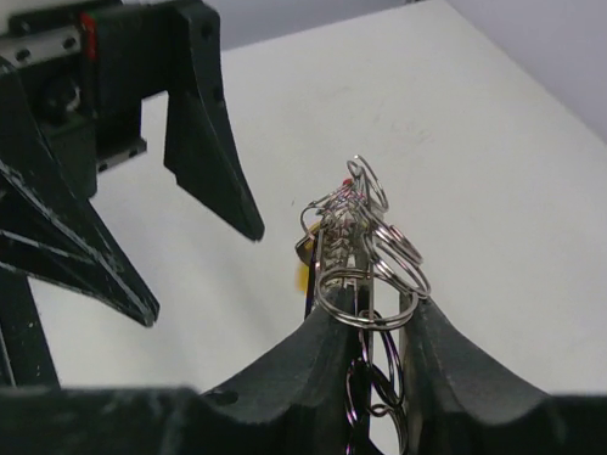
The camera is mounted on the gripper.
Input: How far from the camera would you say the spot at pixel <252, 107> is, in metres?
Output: 0.709 m
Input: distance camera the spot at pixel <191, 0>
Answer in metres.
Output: 0.269 m
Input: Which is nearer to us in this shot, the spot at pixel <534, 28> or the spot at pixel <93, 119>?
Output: the spot at pixel <93, 119>
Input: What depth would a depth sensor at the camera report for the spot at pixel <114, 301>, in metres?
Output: 0.253 m
